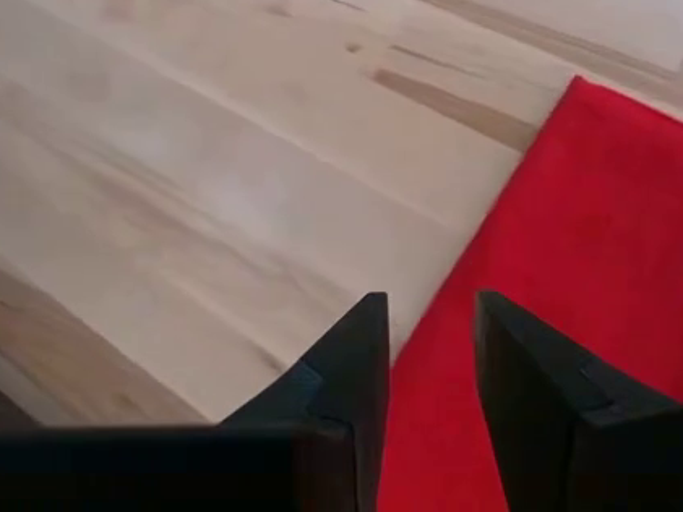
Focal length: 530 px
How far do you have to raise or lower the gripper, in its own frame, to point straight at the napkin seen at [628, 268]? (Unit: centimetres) down by 3.3cm
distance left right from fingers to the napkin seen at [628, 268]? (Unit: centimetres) right by 8.6cm
